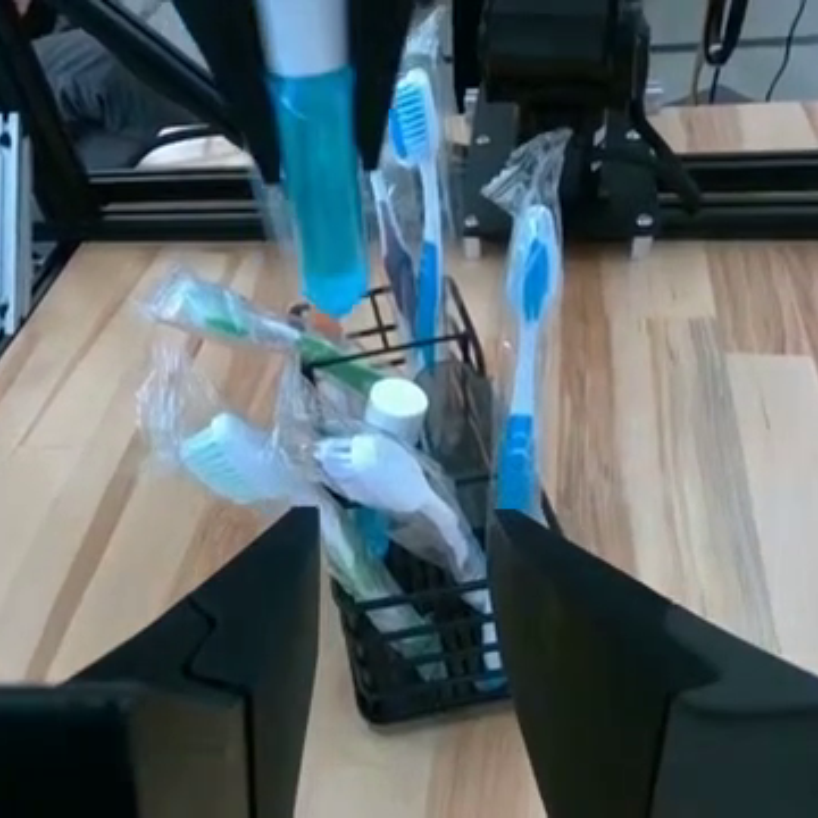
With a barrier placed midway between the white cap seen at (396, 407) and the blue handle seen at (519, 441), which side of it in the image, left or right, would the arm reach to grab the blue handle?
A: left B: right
B
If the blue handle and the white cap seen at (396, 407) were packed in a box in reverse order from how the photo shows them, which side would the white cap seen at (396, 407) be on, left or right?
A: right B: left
A
